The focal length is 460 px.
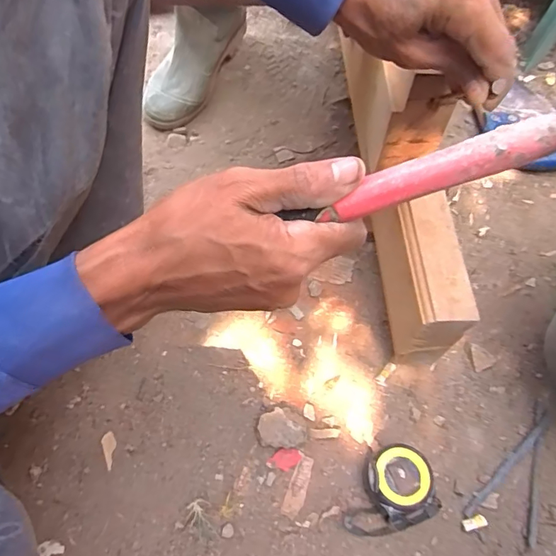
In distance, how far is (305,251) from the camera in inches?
9.96

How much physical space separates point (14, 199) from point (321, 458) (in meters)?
0.41

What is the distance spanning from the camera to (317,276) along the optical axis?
647 mm

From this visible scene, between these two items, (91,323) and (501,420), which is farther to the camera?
(501,420)

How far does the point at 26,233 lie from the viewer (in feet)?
1.07

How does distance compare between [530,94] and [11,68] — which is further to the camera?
[530,94]

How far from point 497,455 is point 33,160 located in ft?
1.79

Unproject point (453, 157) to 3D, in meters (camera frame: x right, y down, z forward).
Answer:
(0.084, -0.058, 0.224)

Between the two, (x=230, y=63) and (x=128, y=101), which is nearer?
(x=128, y=101)

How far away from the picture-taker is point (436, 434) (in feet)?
1.77

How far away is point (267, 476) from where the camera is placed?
0.51 m

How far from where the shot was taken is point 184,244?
247 millimetres

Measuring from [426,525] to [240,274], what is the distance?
0.40 m

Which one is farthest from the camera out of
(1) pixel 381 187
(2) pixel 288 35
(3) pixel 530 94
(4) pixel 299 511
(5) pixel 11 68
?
(2) pixel 288 35

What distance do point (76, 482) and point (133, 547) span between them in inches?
3.87

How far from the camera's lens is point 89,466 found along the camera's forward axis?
51.2 cm

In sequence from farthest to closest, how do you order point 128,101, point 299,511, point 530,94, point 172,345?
point 530,94, point 172,345, point 299,511, point 128,101

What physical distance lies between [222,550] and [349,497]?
0.15 meters

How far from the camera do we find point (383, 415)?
55.2 centimetres

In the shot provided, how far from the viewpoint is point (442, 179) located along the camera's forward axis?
0.23m

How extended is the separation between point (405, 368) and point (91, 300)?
0.44 meters

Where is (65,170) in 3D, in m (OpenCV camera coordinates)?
(-0.144, -0.072, 0.309)

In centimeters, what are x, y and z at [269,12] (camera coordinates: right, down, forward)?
(-1.6, -51.5, 90.8)
